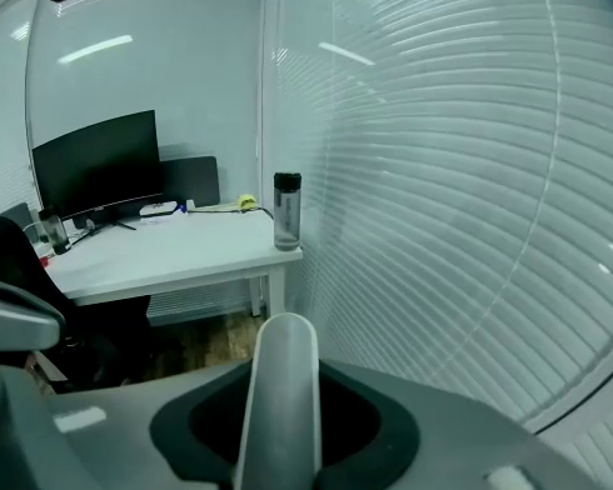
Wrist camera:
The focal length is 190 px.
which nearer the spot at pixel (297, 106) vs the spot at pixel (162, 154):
the spot at pixel (297, 106)
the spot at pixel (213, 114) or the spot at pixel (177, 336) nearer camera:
the spot at pixel (213, 114)
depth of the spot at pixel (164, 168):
72.7 cm
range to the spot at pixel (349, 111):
37.3 cm
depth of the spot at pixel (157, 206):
70.4 cm
